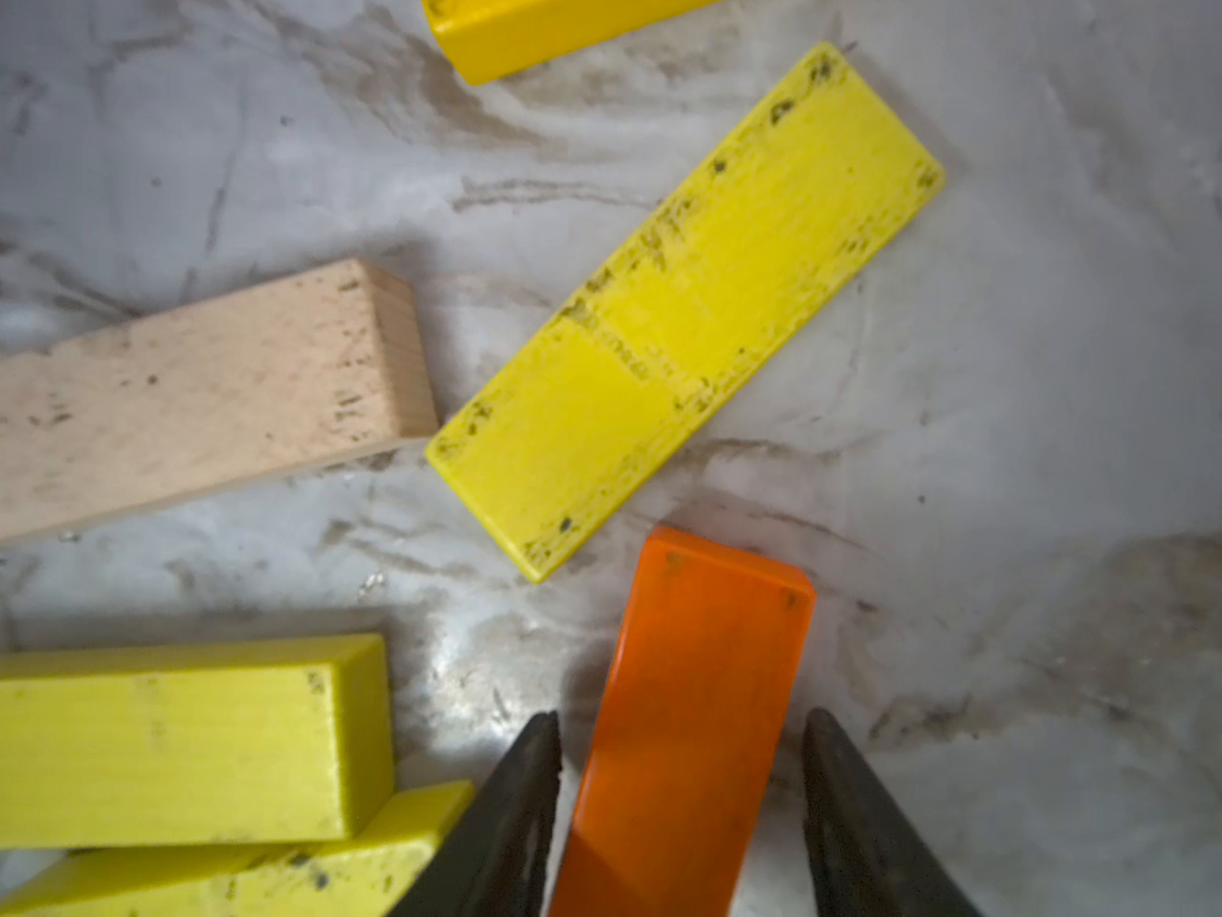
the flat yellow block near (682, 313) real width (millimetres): 29
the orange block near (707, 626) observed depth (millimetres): 84
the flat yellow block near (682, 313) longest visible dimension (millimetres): 88
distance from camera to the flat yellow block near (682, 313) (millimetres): 84
